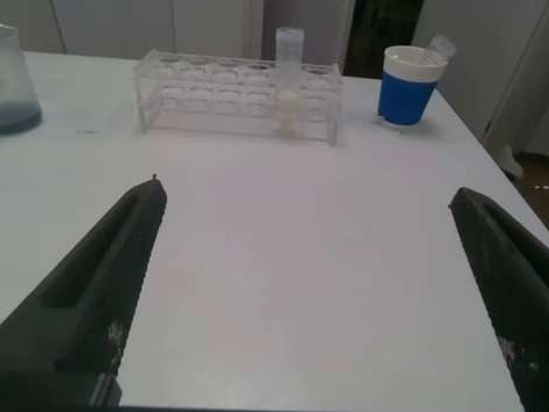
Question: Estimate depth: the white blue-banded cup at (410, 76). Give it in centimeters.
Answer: 45.4 centimeters

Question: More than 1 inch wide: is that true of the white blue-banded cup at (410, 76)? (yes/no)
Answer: Yes

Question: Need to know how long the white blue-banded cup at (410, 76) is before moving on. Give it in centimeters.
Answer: 9.9 centimeters

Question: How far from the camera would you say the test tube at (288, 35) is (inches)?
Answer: 15.9 inches

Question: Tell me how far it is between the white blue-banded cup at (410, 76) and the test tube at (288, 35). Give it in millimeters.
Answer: 159 millimeters

